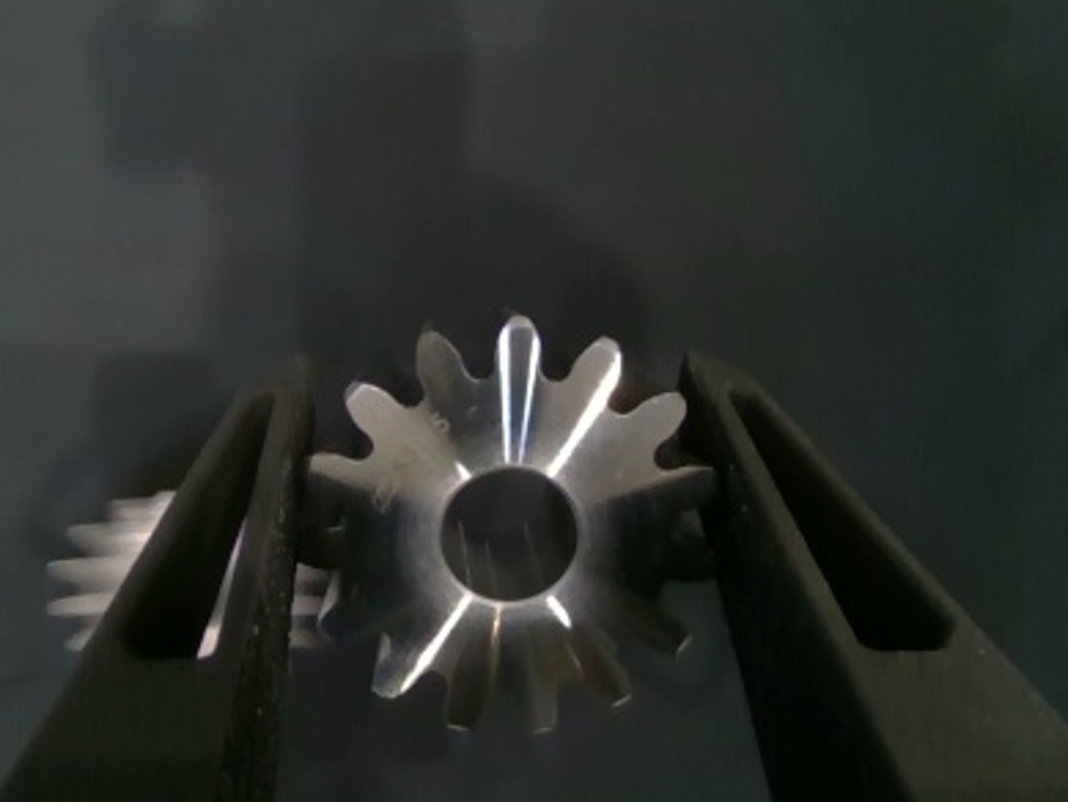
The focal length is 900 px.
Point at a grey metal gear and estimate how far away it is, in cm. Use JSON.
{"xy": [457, 589], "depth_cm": 10.3}
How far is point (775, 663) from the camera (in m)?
0.087
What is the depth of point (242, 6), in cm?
14.9
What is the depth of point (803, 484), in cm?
9.4
